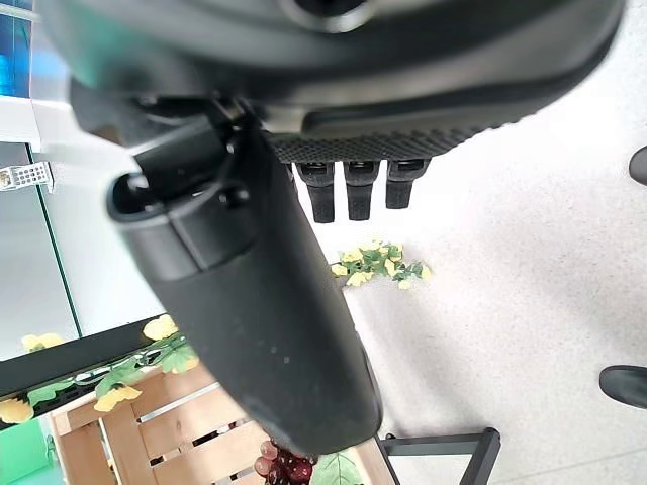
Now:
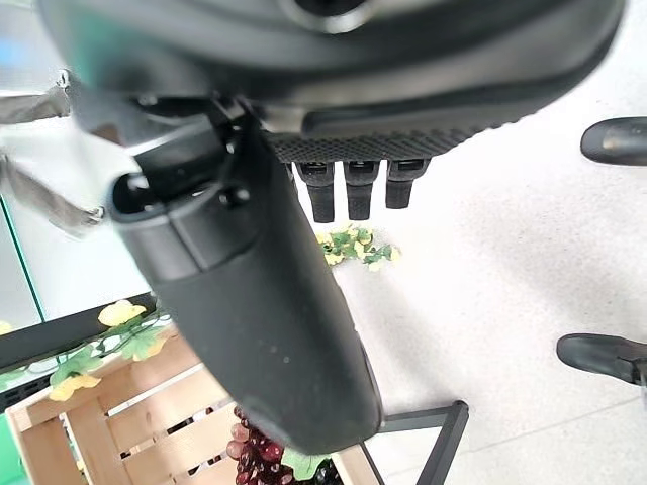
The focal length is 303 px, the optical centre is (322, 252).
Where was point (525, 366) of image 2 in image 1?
[564, 396]
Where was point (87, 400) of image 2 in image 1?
[122, 407]
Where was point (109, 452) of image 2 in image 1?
[140, 457]
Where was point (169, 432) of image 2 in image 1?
[197, 443]
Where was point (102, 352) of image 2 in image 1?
[144, 364]
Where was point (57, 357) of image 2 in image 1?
[102, 368]
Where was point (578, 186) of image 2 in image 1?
[627, 209]
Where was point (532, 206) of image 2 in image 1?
[575, 229]
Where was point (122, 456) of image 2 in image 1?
[152, 462]
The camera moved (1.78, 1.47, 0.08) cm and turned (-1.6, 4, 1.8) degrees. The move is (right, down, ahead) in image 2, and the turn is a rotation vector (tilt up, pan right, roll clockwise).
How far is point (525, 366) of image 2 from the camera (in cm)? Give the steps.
In image 1: (564, 396)
Lens distortion: small
Corrected for the turn = (564, 396) rotated by (1.6, -4, -1.8) degrees = (532, 372)
Shift in x = 532 - 525 = 7 px, too small to triangulate
Depth by eye ~ 60.4 cm
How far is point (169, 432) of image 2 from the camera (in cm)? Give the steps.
In image 1: (197, 443)
Lens distortion: small
Corrected for the turn = (197, 443) rotated by (1.6, -4, -1.8) degrees = (180, 441)
Shift in x = 180 - 169 = 11 px
Pixels from centre = 180 - 322 = -142 px
Depth = (focal length * move right - pixels from centre * move ahead) / shift = (303 * 1.78 - (-142) * 0.08) / 11 = (539.34 - (-11.36)) / 11 = 550.7 / 11 = 50.1 cm
